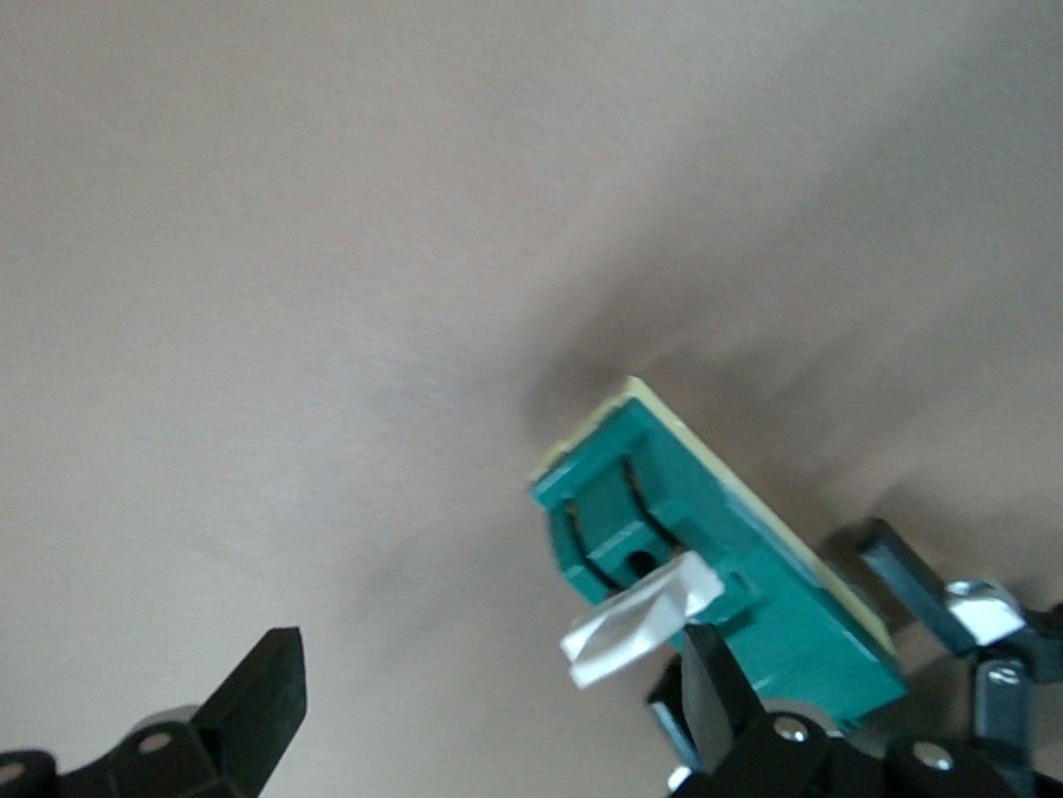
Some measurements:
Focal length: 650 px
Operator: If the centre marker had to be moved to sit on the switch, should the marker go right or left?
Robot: right
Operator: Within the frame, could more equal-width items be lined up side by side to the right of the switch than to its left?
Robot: no
